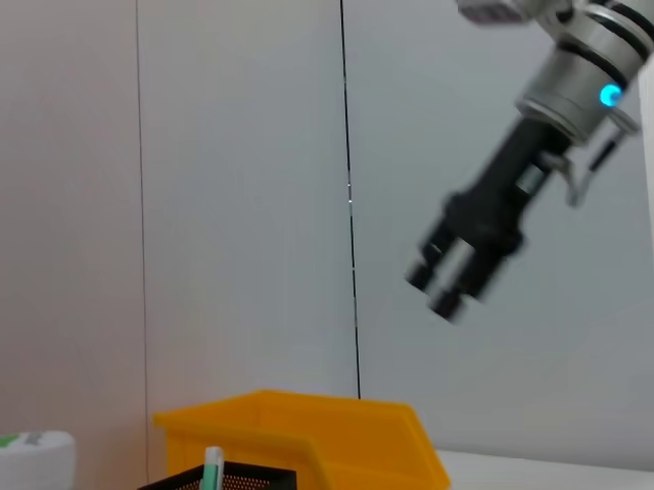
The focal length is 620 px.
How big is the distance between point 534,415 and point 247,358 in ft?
1.240

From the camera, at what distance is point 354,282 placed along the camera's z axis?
0.941 meters

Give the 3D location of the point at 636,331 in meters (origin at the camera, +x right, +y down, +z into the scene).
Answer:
(0.378, 0.101, 0.752)

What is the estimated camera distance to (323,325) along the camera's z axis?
34.17 inches

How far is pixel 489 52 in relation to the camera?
0.844 meters

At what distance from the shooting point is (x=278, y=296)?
2.584 feet

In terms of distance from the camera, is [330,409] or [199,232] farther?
[199,232]

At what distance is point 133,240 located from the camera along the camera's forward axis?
605 mm

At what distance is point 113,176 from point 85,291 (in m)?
0.114

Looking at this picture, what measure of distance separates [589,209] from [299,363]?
41.4cm

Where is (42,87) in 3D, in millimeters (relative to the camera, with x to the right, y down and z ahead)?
(-237, -137, 538)

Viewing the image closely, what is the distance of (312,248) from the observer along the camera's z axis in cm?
86.0

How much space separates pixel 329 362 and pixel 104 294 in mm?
389

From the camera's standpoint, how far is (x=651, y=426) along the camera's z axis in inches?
29.18

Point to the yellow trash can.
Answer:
[308,434]

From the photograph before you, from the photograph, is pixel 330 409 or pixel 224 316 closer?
pixel 330 409

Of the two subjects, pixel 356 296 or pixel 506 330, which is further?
pixel 356 296

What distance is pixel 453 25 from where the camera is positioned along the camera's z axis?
34.24 inches
